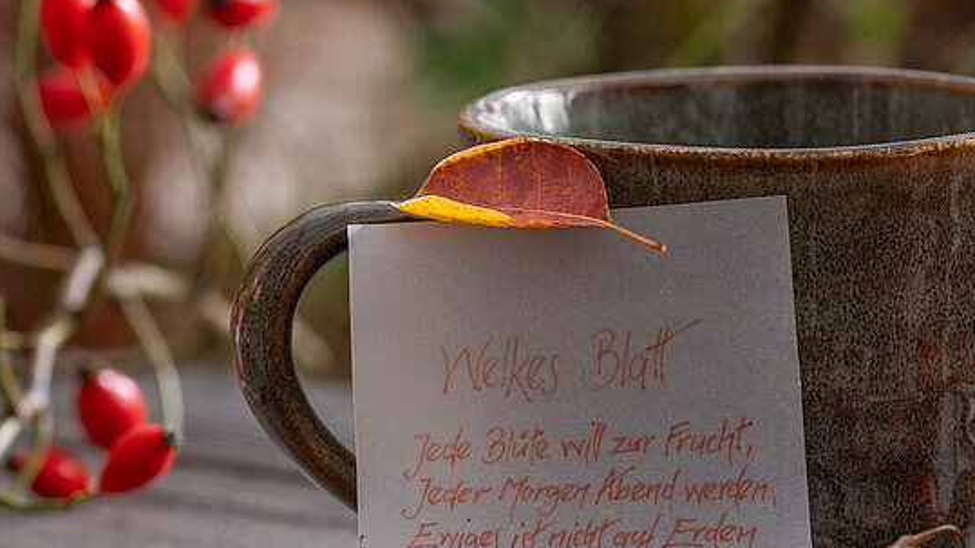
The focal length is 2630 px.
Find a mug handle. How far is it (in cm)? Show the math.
Location: (272, 337)
Edges: (304, 214), (312, 480)
Apparent size = √((312 - 304)² + (480 - 214)²) = 266 px
True size ≈ 3.9 cm
Depth = focal length · true size / apparent size = 2630 · 3.9 / 266 = 38.6 cm
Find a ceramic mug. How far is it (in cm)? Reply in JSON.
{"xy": [861, 270], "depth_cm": 38.1}
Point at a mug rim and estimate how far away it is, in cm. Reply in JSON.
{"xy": [666, 76], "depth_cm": 43.3}
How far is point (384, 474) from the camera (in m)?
0.39
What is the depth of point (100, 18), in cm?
46.7
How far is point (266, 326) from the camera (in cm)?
38.1
